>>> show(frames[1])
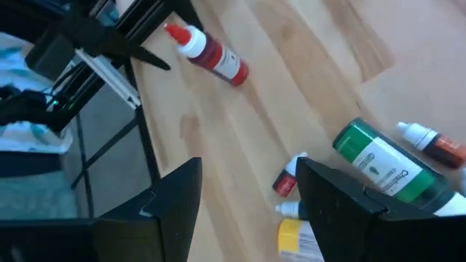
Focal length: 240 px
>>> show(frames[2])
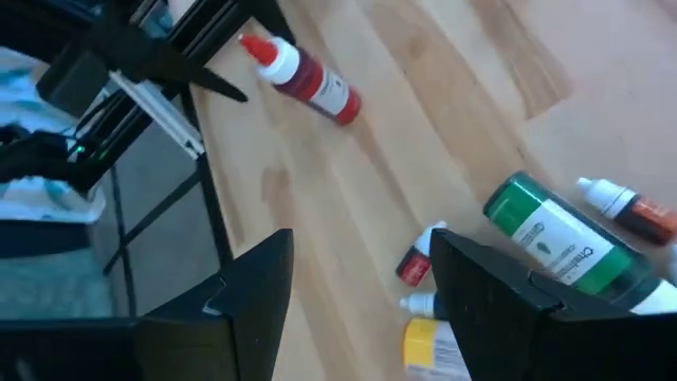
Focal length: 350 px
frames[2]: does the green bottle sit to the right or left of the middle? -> right
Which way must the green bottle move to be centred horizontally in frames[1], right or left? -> left
